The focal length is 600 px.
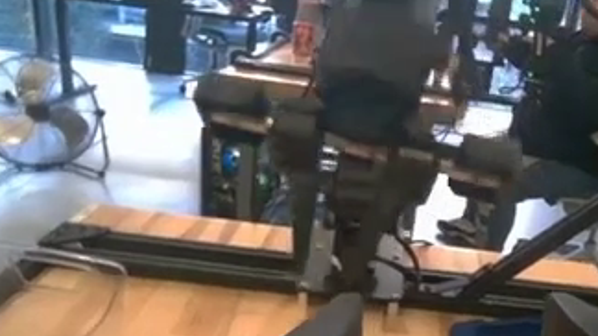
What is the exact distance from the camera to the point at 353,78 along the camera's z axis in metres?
0.32

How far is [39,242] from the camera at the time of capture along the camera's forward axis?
2.602ft

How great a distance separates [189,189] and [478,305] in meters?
2.78

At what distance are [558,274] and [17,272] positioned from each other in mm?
668

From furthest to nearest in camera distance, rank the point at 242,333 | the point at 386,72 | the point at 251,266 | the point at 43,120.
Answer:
the point at 43,120, the point at 251,266, the point at 242,333, the point at 386,72

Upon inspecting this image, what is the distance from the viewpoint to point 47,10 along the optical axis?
475.6 cm

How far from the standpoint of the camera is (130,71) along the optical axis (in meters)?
4.95

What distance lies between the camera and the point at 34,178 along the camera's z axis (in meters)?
3.48

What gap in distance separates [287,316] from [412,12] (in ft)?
1.49

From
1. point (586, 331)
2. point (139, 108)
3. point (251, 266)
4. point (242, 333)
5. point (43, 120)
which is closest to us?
point (586, 331)

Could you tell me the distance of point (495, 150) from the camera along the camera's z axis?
32.5cm

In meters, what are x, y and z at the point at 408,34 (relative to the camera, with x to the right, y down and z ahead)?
(0.057, -0.069, 0.307)

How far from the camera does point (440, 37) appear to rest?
30.5 cm

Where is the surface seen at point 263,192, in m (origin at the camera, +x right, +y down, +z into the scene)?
(-0.120, 0.095, 2.264)

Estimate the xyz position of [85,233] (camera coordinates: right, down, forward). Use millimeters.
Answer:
(-269, 87, 827)

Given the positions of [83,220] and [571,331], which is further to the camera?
[83,220]

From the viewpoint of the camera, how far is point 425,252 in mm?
823

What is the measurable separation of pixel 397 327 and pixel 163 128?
372.3 centimetres

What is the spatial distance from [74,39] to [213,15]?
117.9 centimetres

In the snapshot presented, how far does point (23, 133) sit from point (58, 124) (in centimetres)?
17.5

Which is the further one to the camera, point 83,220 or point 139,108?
point 139,108

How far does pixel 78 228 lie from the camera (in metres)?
0.85
